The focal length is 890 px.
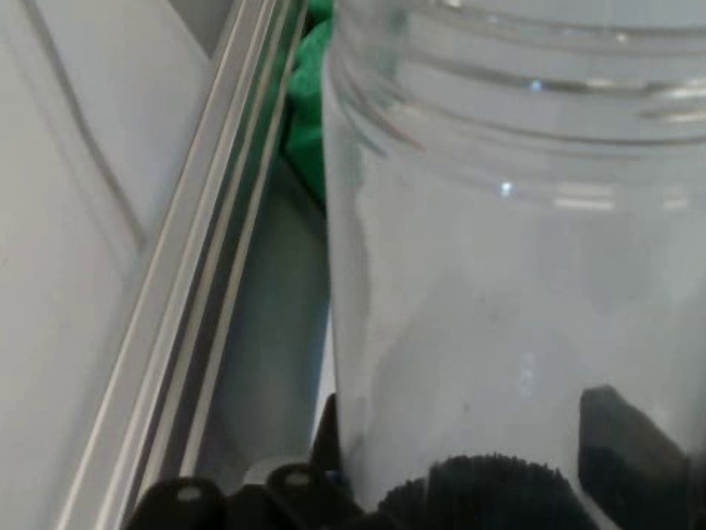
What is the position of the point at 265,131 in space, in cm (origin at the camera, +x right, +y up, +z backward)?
(-7.8, 12.0, -79.6)

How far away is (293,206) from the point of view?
88.6 centimetres

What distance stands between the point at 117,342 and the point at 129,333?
0.050 ft

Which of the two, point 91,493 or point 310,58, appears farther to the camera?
point 310,58

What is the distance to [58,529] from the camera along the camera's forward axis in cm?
51.1

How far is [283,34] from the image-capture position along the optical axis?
894 mm

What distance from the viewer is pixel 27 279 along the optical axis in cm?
59.2

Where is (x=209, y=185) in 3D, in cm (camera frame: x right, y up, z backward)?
(-11.2, 6.2, -69.8)

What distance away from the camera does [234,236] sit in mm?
687

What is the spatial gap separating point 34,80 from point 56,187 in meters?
0.08

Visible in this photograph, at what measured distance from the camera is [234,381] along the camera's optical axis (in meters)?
0.69

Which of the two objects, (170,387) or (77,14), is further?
(77,14)

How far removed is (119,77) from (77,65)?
0.05 m

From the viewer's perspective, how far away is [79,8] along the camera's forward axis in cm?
71.7

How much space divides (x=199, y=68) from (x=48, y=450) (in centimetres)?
42.1

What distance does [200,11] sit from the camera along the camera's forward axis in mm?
888

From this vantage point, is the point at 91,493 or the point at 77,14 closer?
the point at 91,493
